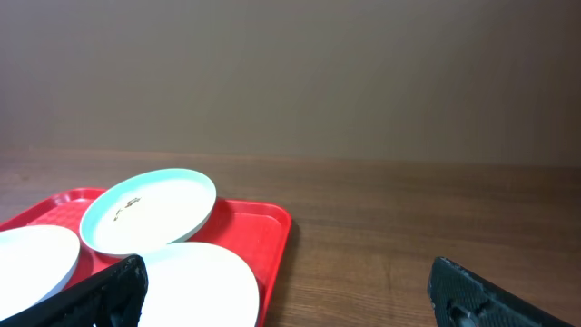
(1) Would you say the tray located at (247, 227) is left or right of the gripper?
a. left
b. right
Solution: a
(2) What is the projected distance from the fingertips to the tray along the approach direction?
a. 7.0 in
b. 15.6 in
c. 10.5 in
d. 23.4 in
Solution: c
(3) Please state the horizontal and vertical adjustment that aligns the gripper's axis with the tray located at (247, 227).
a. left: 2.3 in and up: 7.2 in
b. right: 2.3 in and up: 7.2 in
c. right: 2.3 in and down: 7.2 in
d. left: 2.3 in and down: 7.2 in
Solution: d
